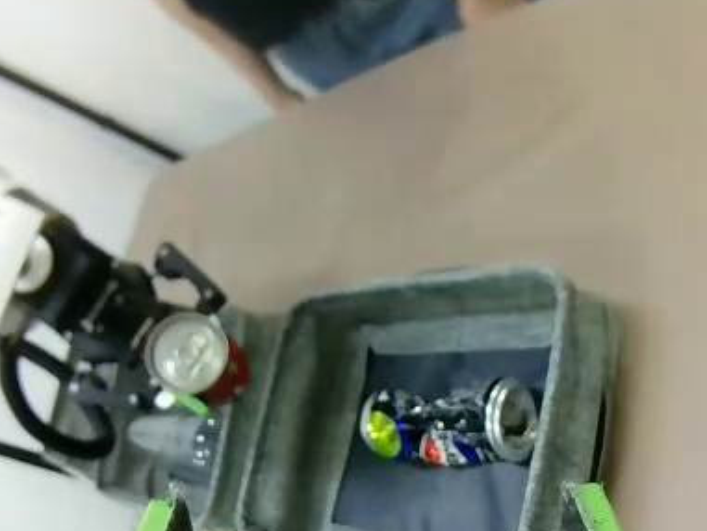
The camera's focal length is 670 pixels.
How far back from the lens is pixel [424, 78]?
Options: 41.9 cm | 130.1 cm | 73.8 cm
73.8 cm

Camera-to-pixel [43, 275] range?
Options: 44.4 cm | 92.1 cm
44.4 cm

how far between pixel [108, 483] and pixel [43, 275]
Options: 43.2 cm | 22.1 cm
43.2 cm

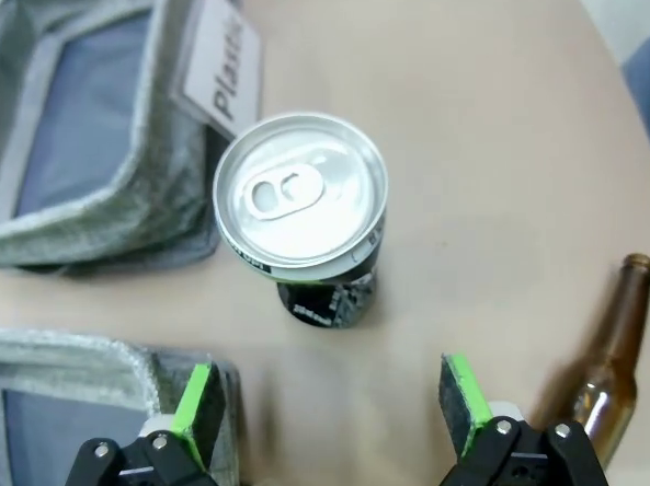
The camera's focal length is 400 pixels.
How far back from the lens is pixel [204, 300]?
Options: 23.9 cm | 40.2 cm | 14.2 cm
23.9 cm

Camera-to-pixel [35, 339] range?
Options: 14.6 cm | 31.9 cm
14.6 cm

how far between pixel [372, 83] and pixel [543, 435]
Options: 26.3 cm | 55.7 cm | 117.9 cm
26.3 cm

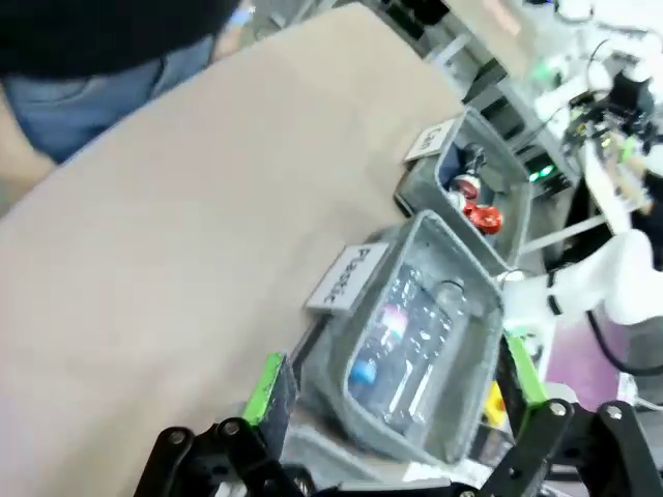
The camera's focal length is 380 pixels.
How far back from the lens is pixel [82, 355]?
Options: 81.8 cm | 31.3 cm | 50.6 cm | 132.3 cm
31.3 cm

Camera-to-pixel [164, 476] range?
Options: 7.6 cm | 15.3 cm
7.6 cm

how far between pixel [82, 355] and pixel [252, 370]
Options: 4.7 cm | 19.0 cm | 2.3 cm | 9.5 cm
19.0 cm

